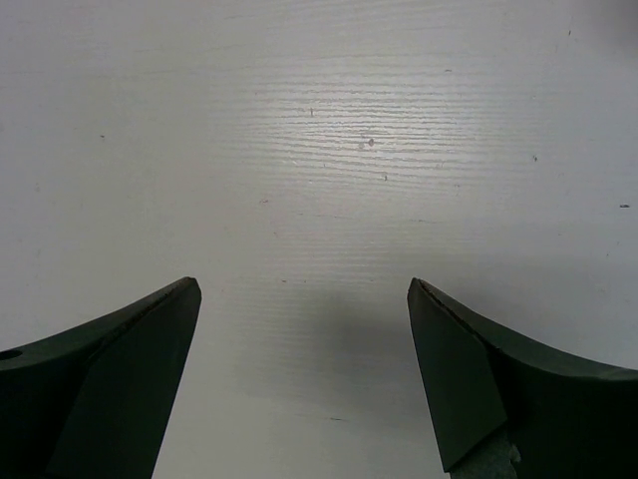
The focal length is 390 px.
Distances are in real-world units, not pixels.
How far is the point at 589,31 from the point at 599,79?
0.081 feet

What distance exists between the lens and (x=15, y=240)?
0.298 meters

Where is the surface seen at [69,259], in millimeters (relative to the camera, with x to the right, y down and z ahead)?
(-187, 11, 288)

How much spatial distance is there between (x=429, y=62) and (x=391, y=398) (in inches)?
7.94

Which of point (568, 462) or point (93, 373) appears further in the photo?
point (93, 373)

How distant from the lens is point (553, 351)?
8.2 cm

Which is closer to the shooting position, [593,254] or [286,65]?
[593,254]

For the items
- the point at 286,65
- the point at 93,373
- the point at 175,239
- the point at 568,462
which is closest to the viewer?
the point at 568,462

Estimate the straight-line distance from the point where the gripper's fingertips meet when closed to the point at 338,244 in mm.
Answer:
95

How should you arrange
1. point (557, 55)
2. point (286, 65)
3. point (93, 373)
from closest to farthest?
point (93, 373)
point (557, 55)
point (286, 65)

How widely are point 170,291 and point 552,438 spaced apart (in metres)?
0.107

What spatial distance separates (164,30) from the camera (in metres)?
0.251

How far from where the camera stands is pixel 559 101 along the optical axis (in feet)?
0.674

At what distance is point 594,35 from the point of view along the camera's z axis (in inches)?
7.82

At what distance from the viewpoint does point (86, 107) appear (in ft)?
0.887

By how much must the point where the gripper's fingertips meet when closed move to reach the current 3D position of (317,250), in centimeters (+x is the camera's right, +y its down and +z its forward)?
(0.5, -1.3, 9.5)

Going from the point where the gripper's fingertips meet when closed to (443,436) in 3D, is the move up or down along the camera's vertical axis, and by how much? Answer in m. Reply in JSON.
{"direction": "down", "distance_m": 0.038}

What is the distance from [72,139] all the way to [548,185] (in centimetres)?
31.1

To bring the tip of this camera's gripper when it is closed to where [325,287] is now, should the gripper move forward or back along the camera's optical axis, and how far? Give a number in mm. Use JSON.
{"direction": "forward", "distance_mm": 97}

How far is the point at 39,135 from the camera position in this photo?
28.2 cm

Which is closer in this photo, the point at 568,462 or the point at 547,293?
the point at 568,462

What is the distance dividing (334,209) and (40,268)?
0.233 m

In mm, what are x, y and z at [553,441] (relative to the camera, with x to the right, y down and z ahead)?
(37, 31, 61)

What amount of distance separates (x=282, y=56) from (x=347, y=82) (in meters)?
0.044

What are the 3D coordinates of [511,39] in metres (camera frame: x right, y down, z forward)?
(0.103, -0.111, 0.207)

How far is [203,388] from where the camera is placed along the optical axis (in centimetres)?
27.5

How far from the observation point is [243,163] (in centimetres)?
24.9
